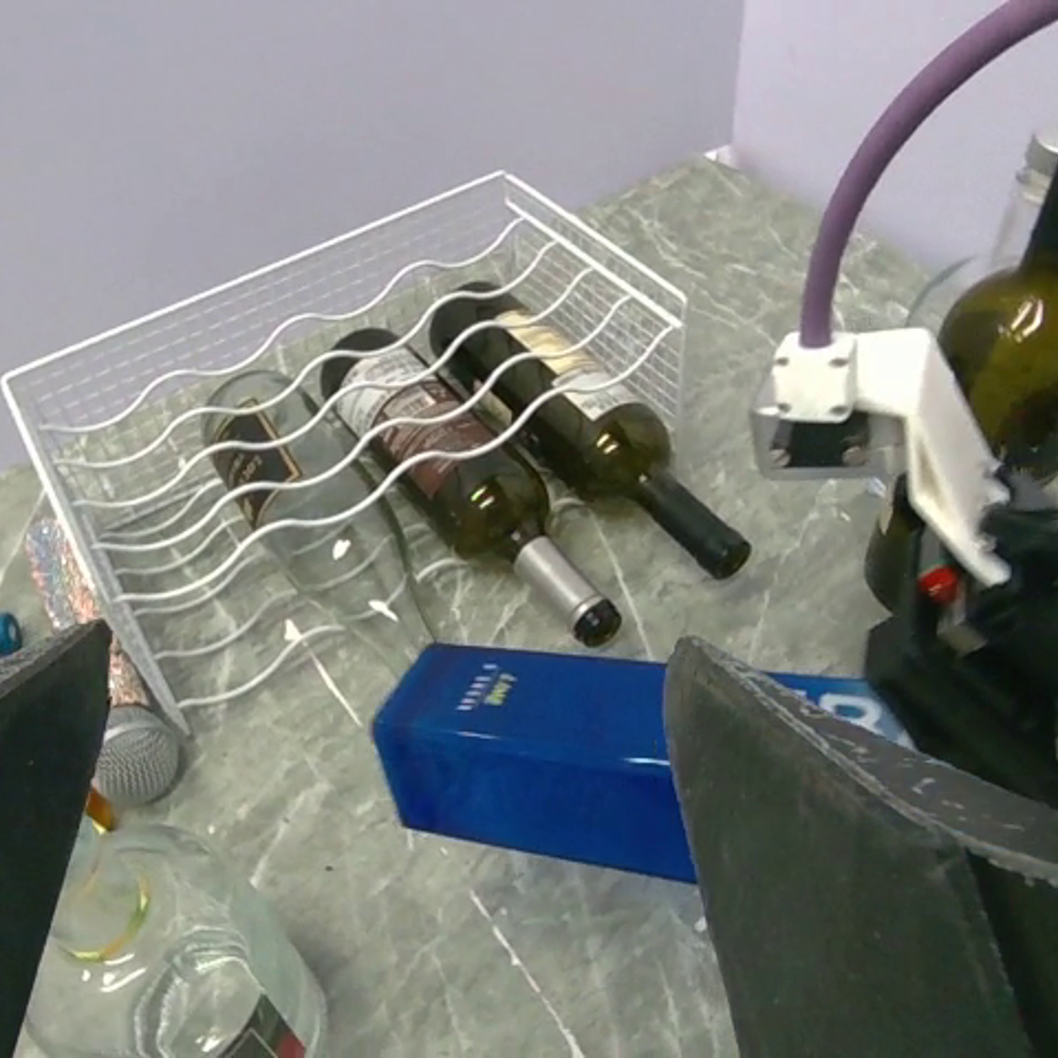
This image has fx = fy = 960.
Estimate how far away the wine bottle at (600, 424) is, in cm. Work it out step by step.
Physical size ≈ 7.1 cm
Opposite edges: (556, 475), (630, 391)
Size in the image = sqrt((630 - 556)^2 + (475 - 391)^2) = 112 px
Distance from the camera = focal length * physical size / size in the image = 960 * 7.1 / 112 = 60.9 cm
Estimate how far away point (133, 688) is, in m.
0.55
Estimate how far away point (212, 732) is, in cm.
57.1
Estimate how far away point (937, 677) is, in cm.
23.4
